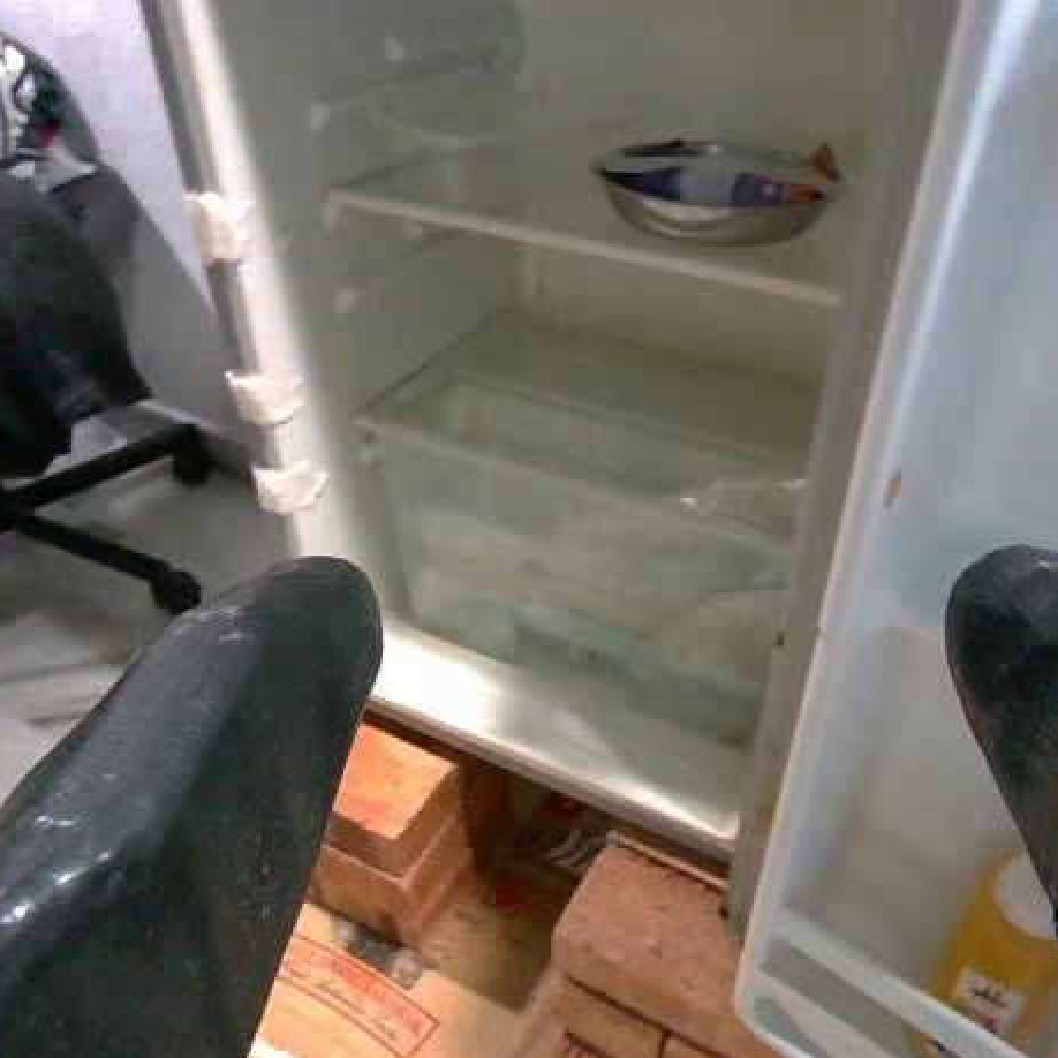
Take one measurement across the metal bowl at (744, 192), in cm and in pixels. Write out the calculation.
Actual size: about 14.4 cm
Edges: (605, 192), (835, 192)
Size in pixels = 835 - 605 = 230 px
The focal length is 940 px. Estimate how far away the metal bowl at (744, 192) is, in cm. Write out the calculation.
Depth = focal length * actual size / size in pixels = 940 * 14.4 / 230 = 58.9 cm
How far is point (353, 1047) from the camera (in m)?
0.812
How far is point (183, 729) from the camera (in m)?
0.064
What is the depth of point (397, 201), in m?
0.626
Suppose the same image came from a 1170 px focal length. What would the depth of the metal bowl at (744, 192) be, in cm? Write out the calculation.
Depth = focal length * actual size / size in pixels = 1170 * 14.4 / 230 = 73.3 cm
